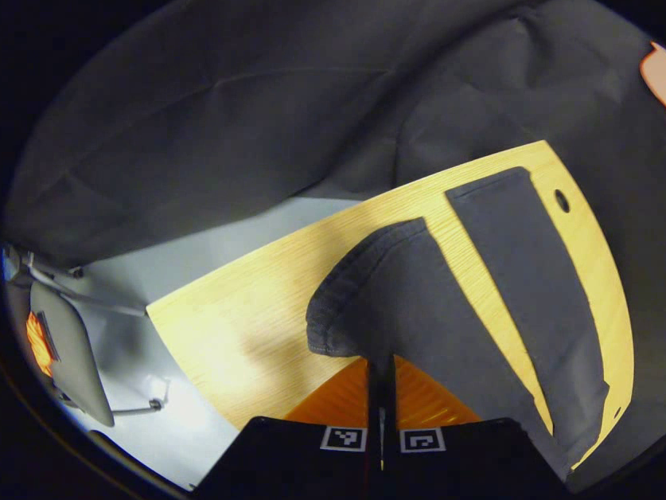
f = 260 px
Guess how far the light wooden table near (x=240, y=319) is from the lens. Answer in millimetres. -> Its depth is about 202 millimetres.
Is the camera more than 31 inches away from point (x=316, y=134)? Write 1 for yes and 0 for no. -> 0
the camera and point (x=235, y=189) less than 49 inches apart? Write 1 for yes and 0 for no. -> 1
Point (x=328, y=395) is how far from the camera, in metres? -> 0.10 metres.
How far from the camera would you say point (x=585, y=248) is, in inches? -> Depth: 12 inches.
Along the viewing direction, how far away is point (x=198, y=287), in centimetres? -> 21 centimetres.
